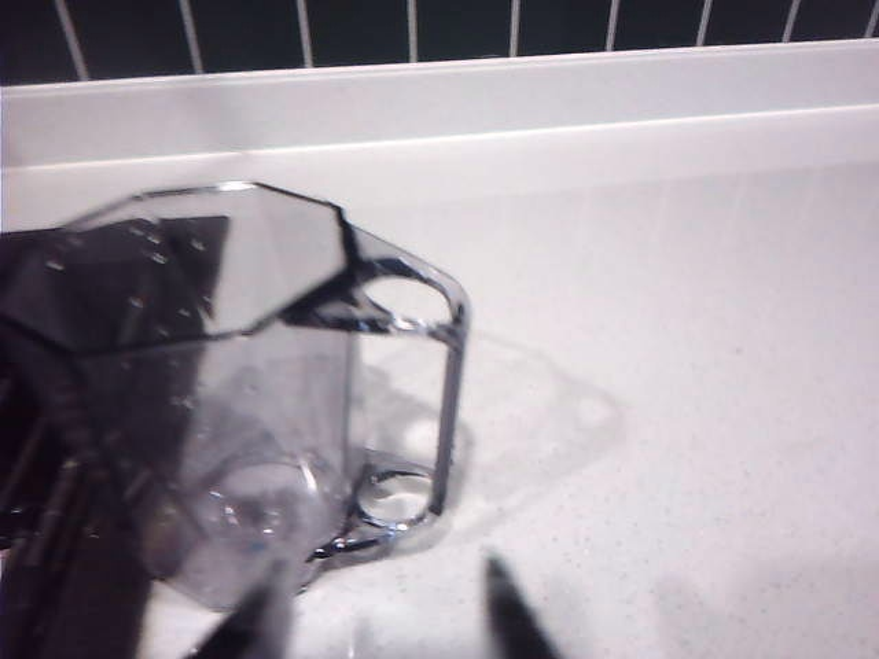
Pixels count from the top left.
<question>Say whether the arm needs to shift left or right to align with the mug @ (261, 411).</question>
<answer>left</answer>
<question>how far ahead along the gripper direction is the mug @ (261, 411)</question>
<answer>about 0.047 m</answer>
